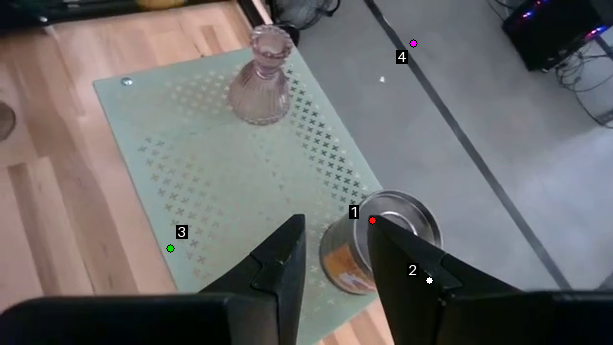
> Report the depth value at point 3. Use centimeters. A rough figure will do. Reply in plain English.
The estimated depth of point 3 from the camera is 27 centimetres.
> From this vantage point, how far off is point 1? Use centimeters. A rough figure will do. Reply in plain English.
The range from the camera to point 1 is 10 centimetres.
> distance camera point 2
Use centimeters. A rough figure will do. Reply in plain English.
The z-distance from the camera to point 2 is 6 centimetres.
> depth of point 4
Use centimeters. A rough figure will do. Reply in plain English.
Point 4 appears at a camera distance of 204 centimetres.
